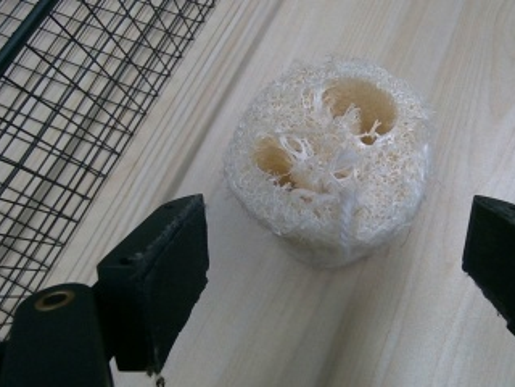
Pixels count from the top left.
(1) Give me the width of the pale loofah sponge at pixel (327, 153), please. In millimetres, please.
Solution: 58 mm.
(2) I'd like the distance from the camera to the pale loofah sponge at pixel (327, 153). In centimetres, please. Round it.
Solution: 10 cm.
